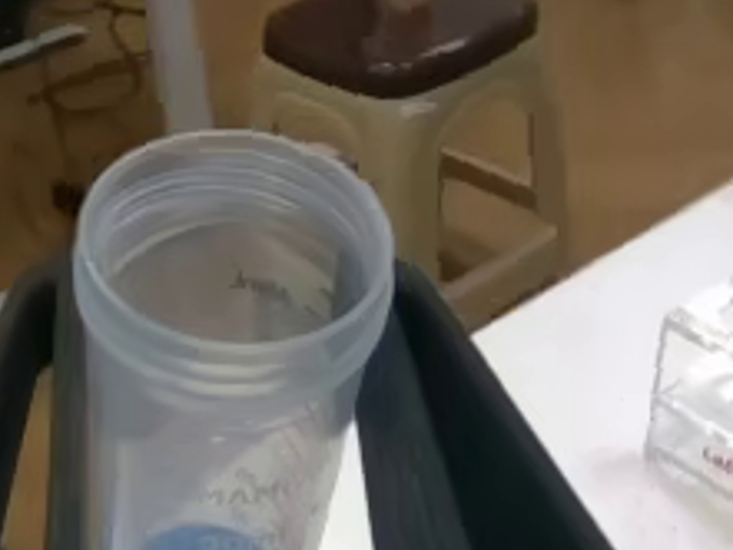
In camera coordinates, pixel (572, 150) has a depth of 6.6 ft.
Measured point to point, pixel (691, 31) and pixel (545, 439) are 6.8 ft apart.
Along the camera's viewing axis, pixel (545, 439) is 1.5 ft out.
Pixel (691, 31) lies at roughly 7.7 ft from the camera.
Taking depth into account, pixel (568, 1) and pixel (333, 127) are 4.3 ft apart.
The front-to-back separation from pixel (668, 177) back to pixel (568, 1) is 1.9 ft.
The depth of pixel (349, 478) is 1.4 ft.
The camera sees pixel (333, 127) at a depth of 4.5 ft.
